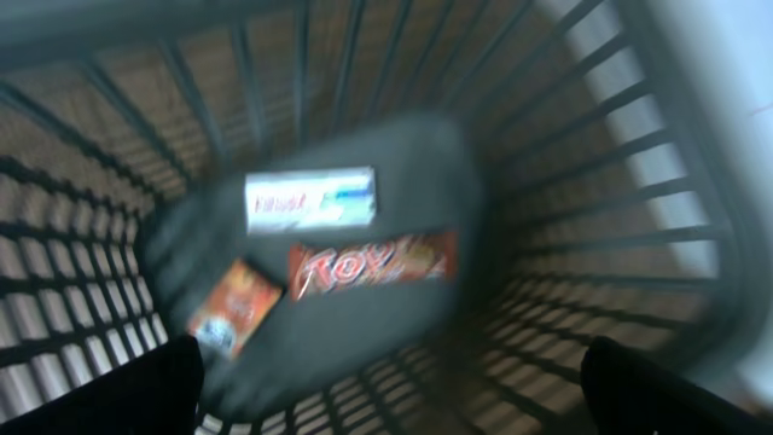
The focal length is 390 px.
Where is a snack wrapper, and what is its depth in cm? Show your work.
Position in the image: (414, 257)
Edges: (288, 273), (455, 257)
Span in pixels = √((455 − 288)² + (273 − 257)²) = 168 px
Actual span ≈ 18.0 cm
Distance from the camera = focal length × actual span / span in pixels = 390 × 18.0 / 168 = 41.8 cm
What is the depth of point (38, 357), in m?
0.21
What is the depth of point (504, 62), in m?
0.35
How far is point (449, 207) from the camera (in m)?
0.45
